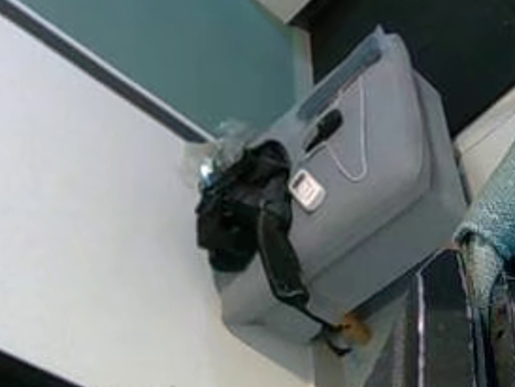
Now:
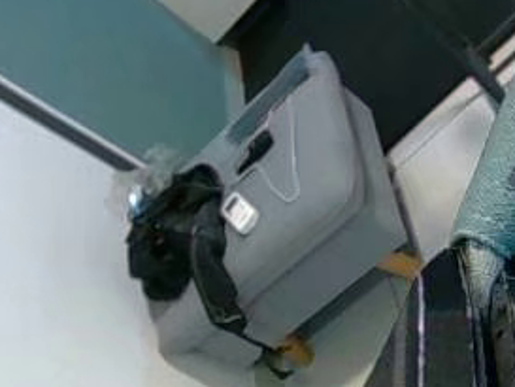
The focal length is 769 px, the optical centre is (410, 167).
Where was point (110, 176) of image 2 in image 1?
[182, 148]
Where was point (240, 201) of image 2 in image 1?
[307, 178]
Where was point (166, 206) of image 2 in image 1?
[235, 179]
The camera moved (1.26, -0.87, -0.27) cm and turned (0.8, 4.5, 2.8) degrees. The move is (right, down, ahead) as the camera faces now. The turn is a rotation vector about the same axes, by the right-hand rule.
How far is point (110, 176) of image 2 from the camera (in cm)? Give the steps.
Same point in image 1: (182, 148)
Lens distortion: small
Corrected for the turn = (182, 148) rotated by (-0.8, -4.5, -2.8) degrees = (114, 171)
Parallax in y = 171 − 176 = -5 px, too small to triangulate
Estimated depth ≈ 157.8 cm
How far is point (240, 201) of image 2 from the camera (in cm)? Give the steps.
Same point in image 1: (307, 178)
Lens distortion: small
Corrected for the turn = (307, 178) rotated by (-0.8, -4.5, -2.8) degrees = (246, 196)
Parallax in x = 246 − 240 = 6 px, too small to triangulate
Estimated depth ≈ 133.9 cm
